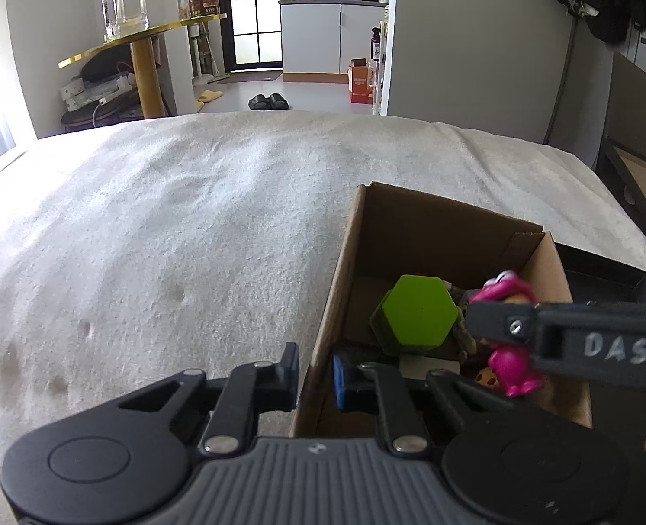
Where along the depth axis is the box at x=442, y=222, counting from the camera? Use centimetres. 22 cm from the camera.
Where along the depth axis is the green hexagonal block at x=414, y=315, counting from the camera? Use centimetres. 19 cm from the camera.
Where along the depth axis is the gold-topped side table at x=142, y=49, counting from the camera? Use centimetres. 70 cm from the camera.
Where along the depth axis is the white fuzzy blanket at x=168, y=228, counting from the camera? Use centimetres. 34 cm from the camera.
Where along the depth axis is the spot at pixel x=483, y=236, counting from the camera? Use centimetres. 22 cm from the camera.
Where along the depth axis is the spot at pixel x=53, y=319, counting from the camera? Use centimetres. 24 cm from the camera.
